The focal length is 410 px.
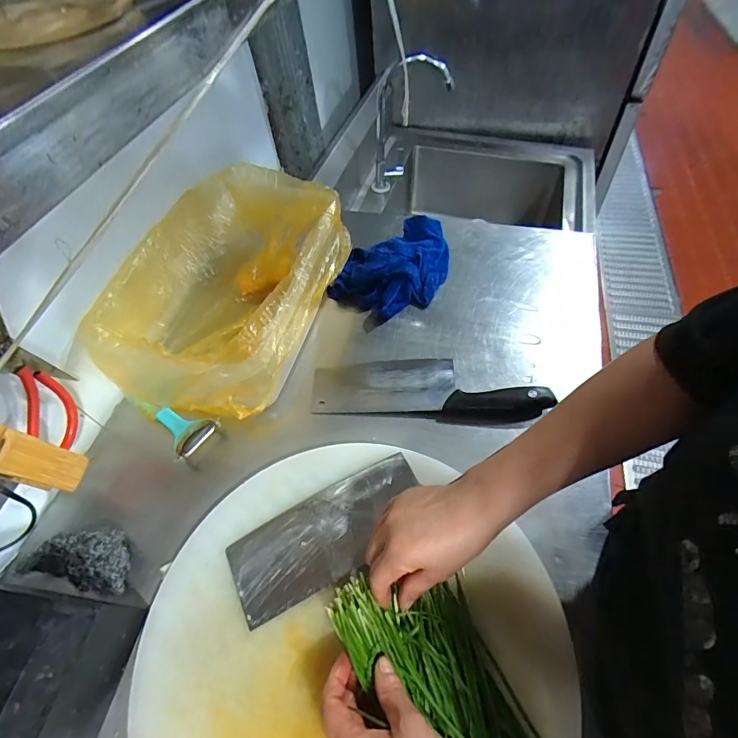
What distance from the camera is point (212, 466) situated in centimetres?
52.5

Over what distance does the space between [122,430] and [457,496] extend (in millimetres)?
471

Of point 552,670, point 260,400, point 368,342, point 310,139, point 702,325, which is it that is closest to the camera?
point 702,325

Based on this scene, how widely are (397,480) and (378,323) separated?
0.24 m

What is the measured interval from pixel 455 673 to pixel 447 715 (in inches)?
1.03

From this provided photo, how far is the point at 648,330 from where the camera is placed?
5.809 ft

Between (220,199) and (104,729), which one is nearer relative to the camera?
(104,729)

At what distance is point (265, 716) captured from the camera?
330mm

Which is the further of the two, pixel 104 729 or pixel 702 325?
pixel 104 729

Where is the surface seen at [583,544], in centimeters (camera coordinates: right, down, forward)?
(21.2, 17.4, 40.8)

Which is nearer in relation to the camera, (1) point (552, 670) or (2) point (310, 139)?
(1) point (552, 670)

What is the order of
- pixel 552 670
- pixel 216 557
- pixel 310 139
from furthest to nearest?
pixel 310 139 → pixel 216 557 → pixel 552 670

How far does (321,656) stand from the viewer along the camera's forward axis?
354 millimetres

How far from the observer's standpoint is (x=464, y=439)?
48.1 centimetres

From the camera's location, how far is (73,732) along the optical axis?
0.33 m

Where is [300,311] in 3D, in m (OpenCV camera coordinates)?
(-0.087, -0.072, 0.524)

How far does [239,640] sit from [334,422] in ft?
0.77

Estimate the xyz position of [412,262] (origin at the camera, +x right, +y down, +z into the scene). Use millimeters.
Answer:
(63, -156, 606)

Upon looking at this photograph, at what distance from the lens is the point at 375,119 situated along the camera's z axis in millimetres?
914

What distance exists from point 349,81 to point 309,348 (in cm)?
99.2

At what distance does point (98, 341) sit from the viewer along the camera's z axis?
0.46m

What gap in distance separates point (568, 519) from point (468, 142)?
1.09 metres

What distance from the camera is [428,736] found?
0.866ft
